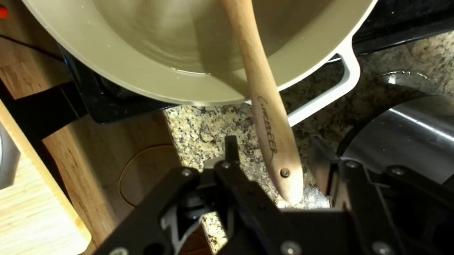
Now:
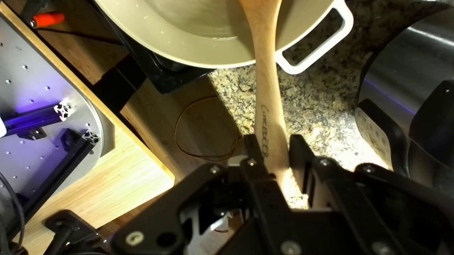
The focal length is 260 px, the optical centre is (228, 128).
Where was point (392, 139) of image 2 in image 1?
hidden
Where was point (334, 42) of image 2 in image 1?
[332, 95]
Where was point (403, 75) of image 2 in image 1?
[390, 156]
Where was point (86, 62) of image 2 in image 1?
[38, 80]
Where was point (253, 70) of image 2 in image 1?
[220, 119]
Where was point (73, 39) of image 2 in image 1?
[31, 53]
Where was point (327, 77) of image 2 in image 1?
[301, 143]
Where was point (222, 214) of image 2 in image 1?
on the gripper
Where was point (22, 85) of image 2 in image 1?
out of view
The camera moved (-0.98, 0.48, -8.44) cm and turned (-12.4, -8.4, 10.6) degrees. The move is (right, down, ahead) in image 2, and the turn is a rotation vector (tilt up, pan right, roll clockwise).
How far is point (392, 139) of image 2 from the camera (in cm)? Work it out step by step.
Same point in image 1: hidden, so can't triangulate
Depth by eye ≈ 32.2 cm
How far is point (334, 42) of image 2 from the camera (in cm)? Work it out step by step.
Same point in image 1: (332, 95)
Lens distortion: small
With the camera's turn undone = (332, 95) rotated by (12.4, 8.4, -10.6) degrees = (373, 5)
Disparity in x = 373 - 334 = 39 px
Pixels from centre = 373 - 228 = 145 px
Depth = (focal length * move right - pixels from centre * move ahead) / disparity = (260 * (-0.98) - 145 * (-8.44)) / 39 = (-254.8 - (-1223.8)) / 39 = 969 / 39 = 24.8 cm
